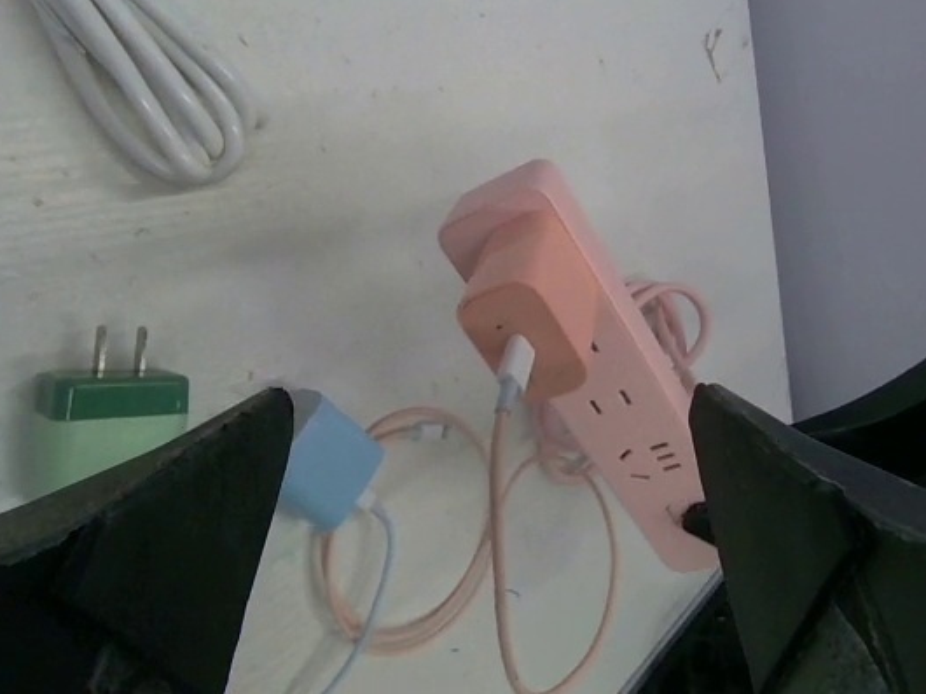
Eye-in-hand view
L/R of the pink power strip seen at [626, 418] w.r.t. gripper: right
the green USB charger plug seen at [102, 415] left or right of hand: left
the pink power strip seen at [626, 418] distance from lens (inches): 10.3
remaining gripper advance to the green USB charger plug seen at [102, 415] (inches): 1.2
